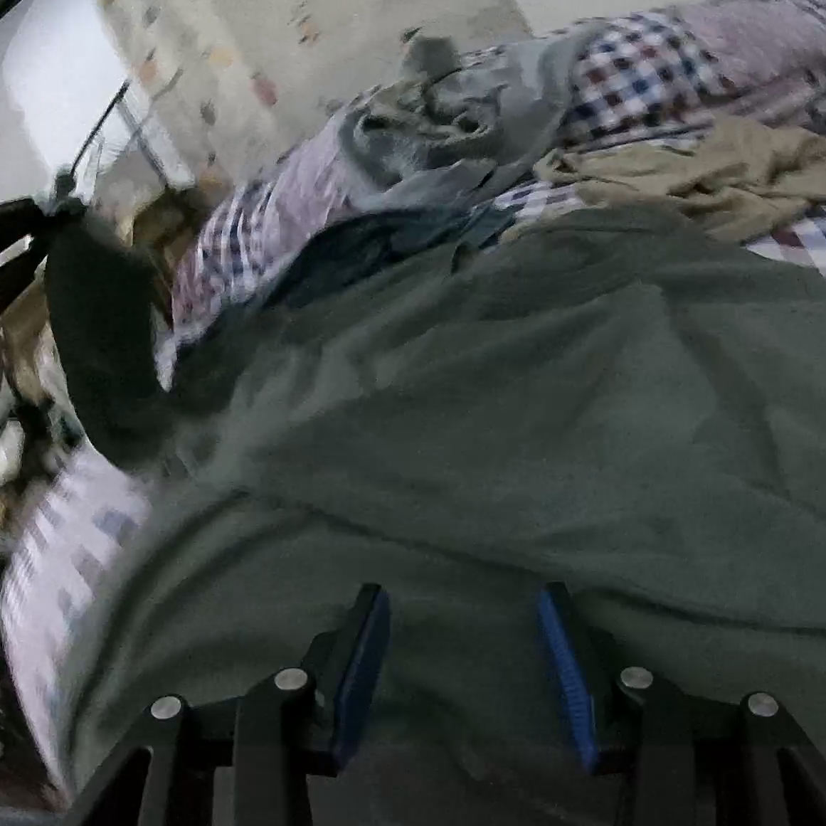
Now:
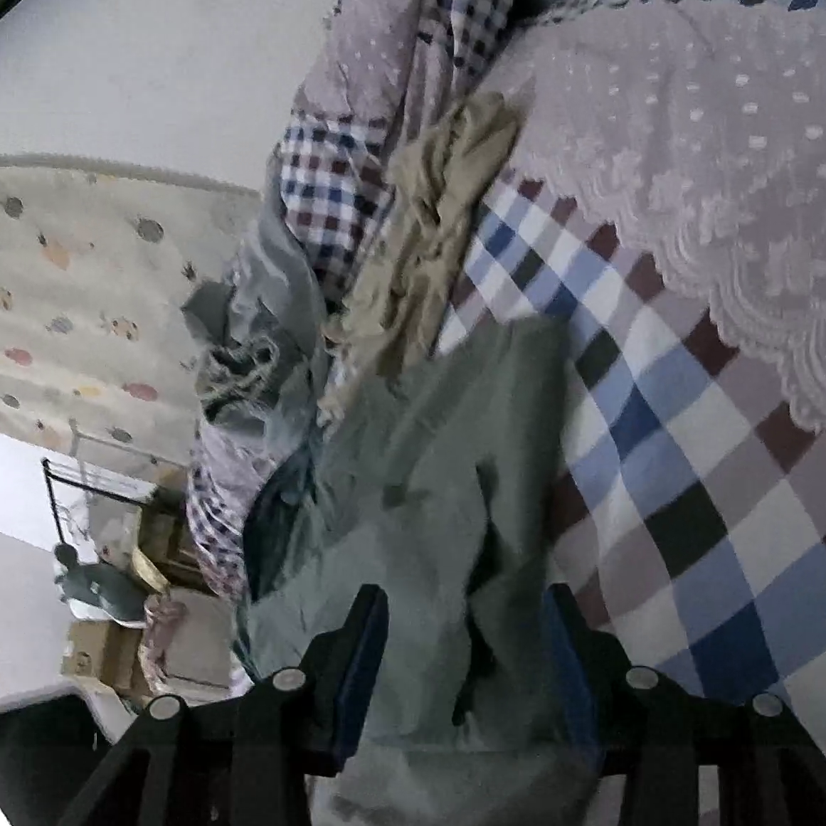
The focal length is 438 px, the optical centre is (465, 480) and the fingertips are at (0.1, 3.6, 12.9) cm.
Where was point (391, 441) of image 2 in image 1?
[680, 263]
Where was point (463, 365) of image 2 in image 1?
[796, 280]
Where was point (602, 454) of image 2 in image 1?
out of view
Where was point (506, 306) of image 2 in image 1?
out of view
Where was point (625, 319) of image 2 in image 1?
out of view
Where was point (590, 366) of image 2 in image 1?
out of view
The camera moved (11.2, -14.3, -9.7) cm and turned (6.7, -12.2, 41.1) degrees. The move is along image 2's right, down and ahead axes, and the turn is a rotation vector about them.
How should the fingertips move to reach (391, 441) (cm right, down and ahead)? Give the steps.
Same point in image 1: (680, 263)
Lens distortion: too large to triangulate
Estimated depth ~ 30.6 cm
Right of the camera = (x - centre x) * depth / focal length = (391 - 465) * 30.6 / 438 = -5.2 cm
Down from the camera = (y - centre y) * depth / focal length = (441 - 480) * 30.6 / 438 = -2.7 cm
From the fingertips = (right, down, depth) - fingertips = (-5.2, -2.7, 30.6) - (0.1, 3.6, 12.9) = (-5.3, -6.3, 17.7) cm
Between the fingers? no
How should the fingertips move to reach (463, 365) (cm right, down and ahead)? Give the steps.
Same point in image 1: (796, 280)
Lens distortion: too large to triangulate
Estimated depth ~ 26.7 cm
Right of the camera ~ -0.1 cm
Down from the camera ~ -7.2 cm
From the fingertips = (right, down, depth) - fingertips = (-0.1, -7.2, 26.7) - (0.1, 3.6, 12.9) = (-0.2, -10.8, 13.8) cm
Between the fingers? no
